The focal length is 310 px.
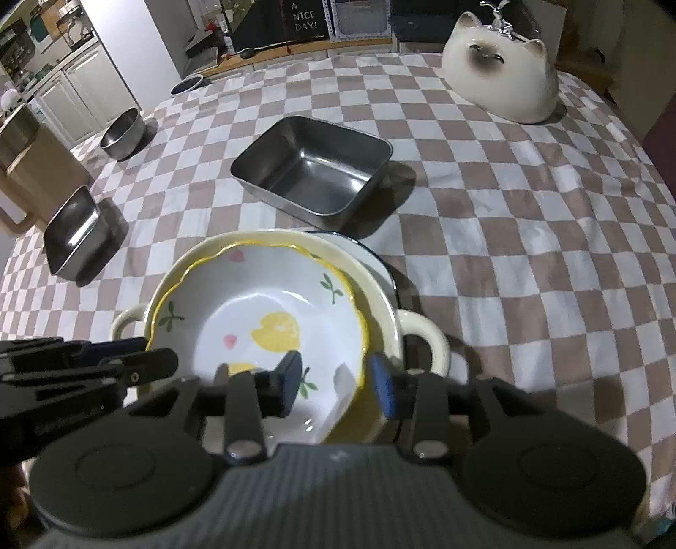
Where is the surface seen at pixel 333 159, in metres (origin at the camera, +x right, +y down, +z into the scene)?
(-0.006, -0.138, 0.318)

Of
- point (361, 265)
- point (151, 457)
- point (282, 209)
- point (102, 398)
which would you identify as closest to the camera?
point (151, 457)

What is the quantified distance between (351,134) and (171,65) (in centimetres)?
207.7

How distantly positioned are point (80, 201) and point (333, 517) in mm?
504

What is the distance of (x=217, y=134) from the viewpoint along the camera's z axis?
0.376m

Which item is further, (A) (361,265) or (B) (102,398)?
(A) (361,265)

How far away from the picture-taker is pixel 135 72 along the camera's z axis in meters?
1.417

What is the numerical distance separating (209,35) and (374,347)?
2.428 meters

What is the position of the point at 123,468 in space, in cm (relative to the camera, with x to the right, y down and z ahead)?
(-4.1, 3.4, 4.3)

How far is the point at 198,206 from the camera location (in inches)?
12.50

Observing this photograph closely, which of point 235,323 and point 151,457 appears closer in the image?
point 151,457

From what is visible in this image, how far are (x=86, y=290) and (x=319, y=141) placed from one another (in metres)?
0.327

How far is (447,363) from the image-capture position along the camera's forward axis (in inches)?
6.32

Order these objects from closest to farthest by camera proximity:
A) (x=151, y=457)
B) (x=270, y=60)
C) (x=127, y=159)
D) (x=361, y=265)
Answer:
1. (x=151, y=457)
2. (x=361, y=265)
3. (x=127, y=159)
4. (x=270, y=60)

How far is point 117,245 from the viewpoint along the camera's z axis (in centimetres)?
31.4

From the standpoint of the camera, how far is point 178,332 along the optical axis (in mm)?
192

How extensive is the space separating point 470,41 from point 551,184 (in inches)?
8.45

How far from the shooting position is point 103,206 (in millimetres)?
357

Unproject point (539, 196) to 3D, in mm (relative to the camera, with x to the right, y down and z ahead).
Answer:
(216, -100, 280)

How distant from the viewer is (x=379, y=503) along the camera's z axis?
1.69 inches

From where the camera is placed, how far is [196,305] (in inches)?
7.84

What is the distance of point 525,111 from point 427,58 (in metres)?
0.212

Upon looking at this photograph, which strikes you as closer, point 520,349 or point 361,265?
point 361,265
